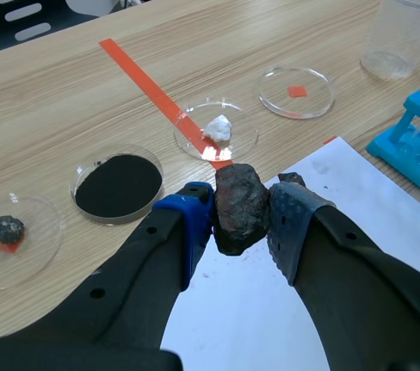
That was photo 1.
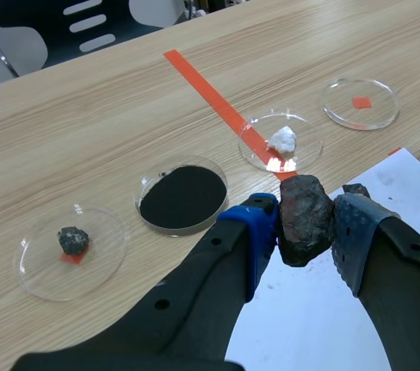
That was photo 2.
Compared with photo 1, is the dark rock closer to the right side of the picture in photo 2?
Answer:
yes
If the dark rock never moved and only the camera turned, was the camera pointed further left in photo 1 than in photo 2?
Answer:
no
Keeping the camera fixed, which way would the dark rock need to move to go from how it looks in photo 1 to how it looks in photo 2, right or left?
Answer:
right
